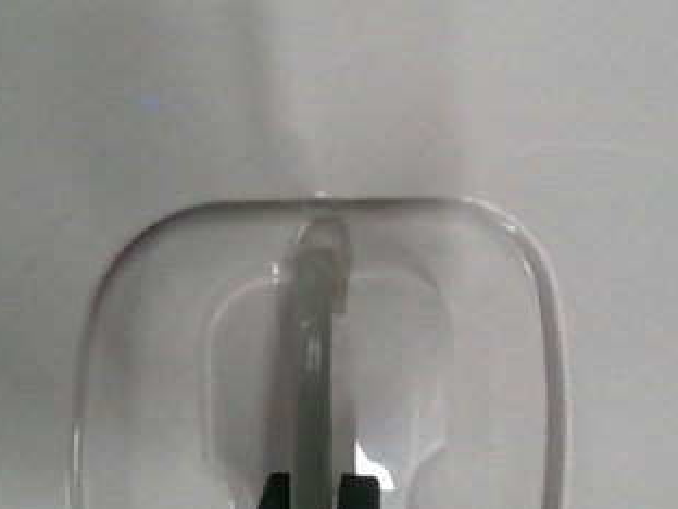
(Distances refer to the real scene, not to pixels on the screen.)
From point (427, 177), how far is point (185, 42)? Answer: 0.049 m
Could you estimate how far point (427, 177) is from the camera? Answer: 0.156 m
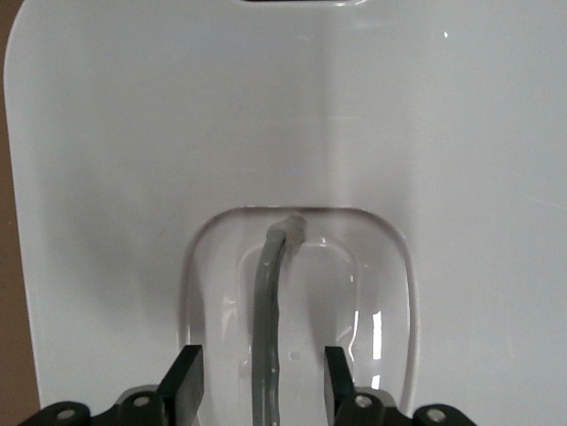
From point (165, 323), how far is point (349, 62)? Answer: 0.127 m
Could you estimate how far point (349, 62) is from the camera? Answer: 0.144 m
